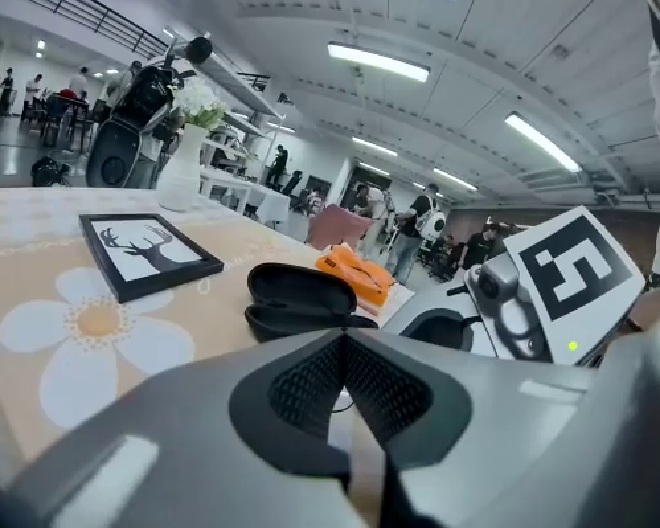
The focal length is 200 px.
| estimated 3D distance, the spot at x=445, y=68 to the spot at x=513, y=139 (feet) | 5.5 |
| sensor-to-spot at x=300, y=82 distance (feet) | 10.0 |
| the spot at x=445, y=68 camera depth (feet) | 4.7 |
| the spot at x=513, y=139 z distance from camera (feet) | 6.6 |
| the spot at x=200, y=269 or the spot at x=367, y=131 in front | spot at x=200, y=269 |
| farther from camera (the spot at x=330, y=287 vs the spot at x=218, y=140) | spot at x=218, y=140 |
